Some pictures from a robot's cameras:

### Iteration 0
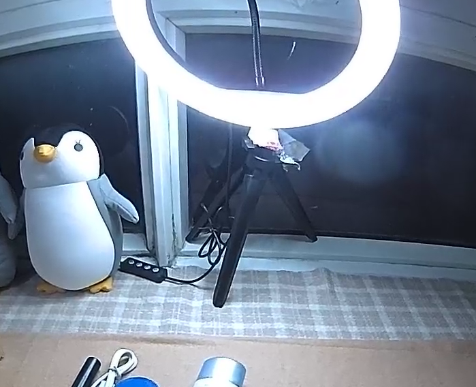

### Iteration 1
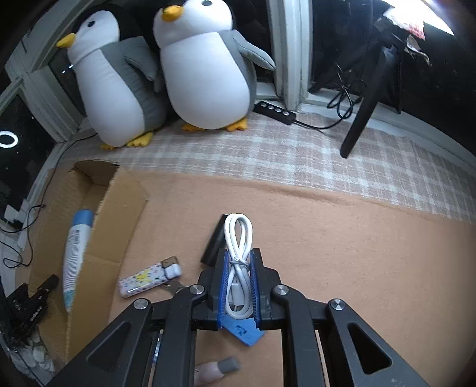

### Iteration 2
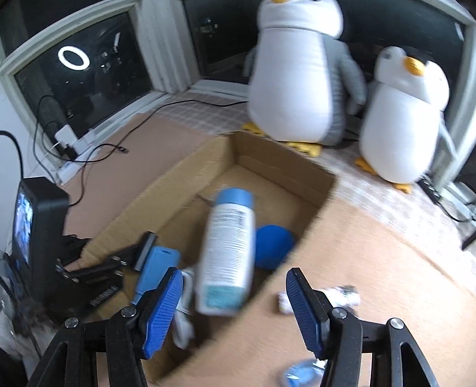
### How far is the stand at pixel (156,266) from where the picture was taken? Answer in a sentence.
The camera is 21 centimeters from the stand at pixel (156,266).

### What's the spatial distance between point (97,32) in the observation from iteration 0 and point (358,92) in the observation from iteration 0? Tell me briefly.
Just about 30 centimeters.

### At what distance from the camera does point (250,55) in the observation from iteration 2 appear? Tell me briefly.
Close to 32 centimeters.

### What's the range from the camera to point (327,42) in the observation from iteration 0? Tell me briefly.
49 centimeters.

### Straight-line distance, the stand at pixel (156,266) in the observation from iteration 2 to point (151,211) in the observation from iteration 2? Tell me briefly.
About 7 centimeters apart.

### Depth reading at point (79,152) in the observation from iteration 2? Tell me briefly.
40 centimeters, roughly.

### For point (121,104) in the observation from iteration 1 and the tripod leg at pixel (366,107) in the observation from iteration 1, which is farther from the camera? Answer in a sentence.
Point (121,104) in the observation from iteration 1 is the more distant one.

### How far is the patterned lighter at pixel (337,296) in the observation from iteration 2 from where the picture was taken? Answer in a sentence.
It's about 17 centimeters away.

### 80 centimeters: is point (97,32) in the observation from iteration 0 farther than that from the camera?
No

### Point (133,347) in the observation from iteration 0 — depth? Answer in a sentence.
I'd say 42 centimeters.

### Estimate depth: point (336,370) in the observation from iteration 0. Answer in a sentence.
I'd estimate 40 centimeters.

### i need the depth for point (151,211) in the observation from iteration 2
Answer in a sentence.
The camera is 24 centimeters from point (151,211) in the observation from iteration 2.

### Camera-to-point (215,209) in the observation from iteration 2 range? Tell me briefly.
Close to 22 centimeters.

